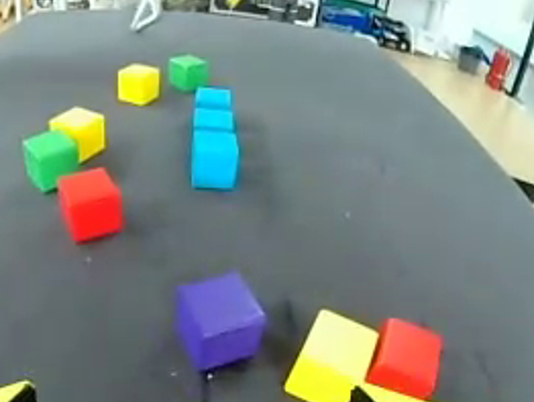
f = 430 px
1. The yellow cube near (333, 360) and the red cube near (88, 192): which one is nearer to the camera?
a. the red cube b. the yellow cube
b
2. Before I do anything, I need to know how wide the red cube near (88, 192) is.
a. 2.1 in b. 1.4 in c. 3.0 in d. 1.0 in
b
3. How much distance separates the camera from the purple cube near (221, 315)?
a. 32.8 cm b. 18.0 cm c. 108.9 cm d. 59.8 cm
b
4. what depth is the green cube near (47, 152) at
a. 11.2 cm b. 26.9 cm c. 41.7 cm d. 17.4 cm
b
